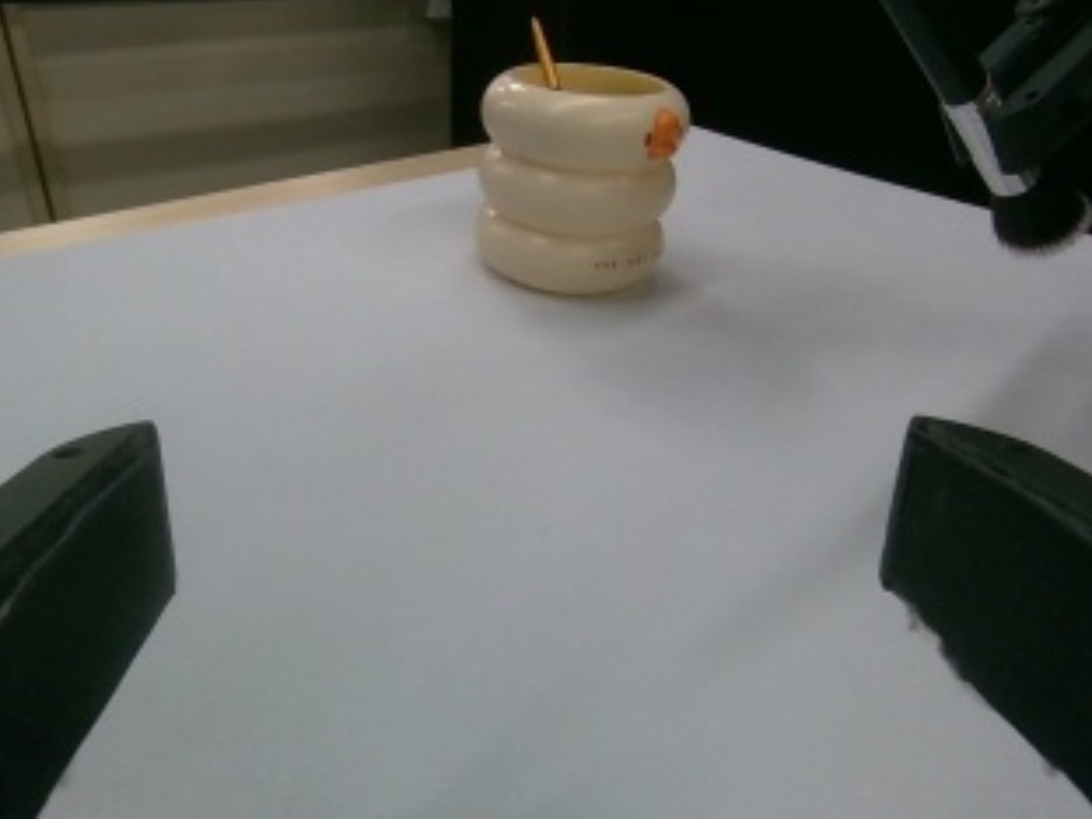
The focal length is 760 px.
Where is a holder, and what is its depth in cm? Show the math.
Position in the image: (582, 180)
Edges: (480, 173), (672, 183)
Span in the image = sqrt((672 - 480)**2 + (183 - 173)**2) = 192 px
Actual span ~ 9.5 cm
Depth = focal length * actual span / span in the image = 760 * 9.5 / 192 = 37.6 cm
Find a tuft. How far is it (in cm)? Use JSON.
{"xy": [1037, 218], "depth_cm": 24.2}
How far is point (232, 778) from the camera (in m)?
0.173
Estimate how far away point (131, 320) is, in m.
0.351
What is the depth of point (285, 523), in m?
0.244
